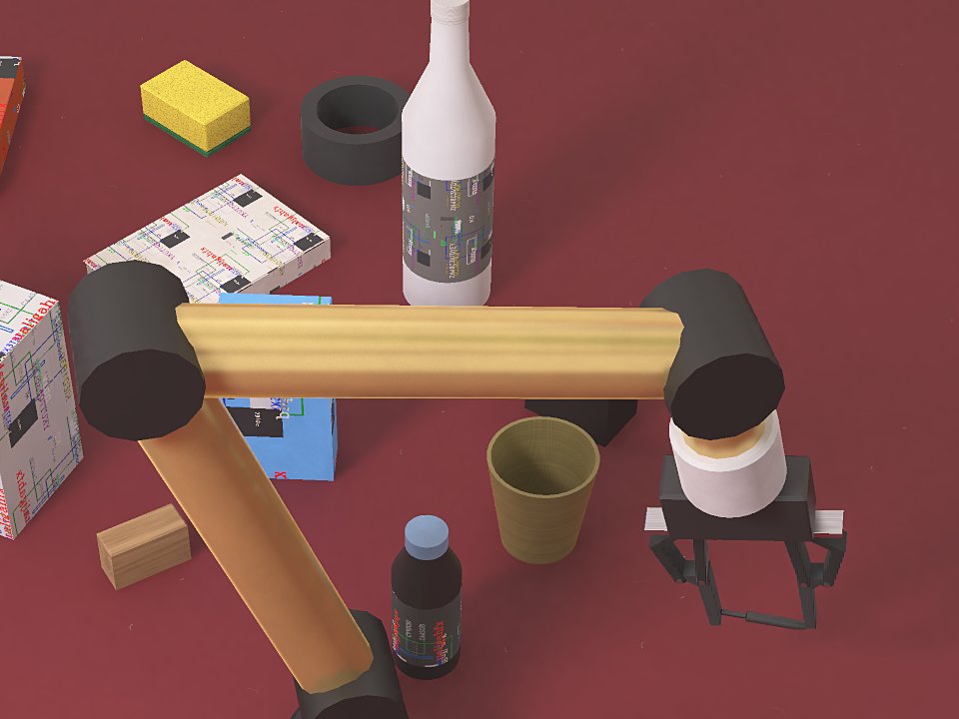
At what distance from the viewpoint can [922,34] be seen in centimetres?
212.0

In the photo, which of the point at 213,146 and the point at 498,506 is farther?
the point at 213,146

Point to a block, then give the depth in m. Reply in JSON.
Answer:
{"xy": [144, 546], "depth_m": 1.557}

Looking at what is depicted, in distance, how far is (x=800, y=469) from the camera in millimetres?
1309

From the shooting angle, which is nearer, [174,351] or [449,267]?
[174,351]

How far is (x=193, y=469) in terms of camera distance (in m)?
1.192

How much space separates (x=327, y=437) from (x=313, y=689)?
30.4 cm

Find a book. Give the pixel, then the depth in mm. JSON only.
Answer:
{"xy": [226, 244], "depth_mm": 1826}

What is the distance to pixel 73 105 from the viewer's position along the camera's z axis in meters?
2.006

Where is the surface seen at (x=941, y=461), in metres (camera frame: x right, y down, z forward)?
(0.370, 0.082, 1.686)

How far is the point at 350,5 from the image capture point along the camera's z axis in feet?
7.013

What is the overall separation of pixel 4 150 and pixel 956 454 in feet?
2.949

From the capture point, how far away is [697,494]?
4.228 feet

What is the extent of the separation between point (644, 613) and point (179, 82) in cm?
72.6

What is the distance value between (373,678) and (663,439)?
42.2cm

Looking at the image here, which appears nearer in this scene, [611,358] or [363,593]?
[611,358]

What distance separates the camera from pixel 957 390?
174.6cm

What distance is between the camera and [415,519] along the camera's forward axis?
145.1 centimetres

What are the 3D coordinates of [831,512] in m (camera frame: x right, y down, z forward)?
(0.225, 0.098, 1.346)
